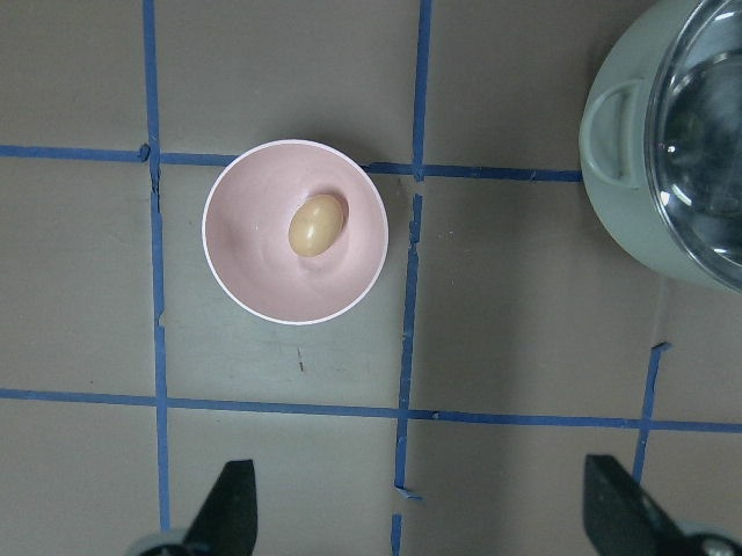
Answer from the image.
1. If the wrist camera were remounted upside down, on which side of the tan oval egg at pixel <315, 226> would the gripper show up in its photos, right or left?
left
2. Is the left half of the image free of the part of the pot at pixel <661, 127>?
yes
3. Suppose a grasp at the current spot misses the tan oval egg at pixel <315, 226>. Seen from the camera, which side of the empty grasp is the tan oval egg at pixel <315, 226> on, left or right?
left
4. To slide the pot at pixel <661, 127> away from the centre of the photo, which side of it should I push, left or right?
left
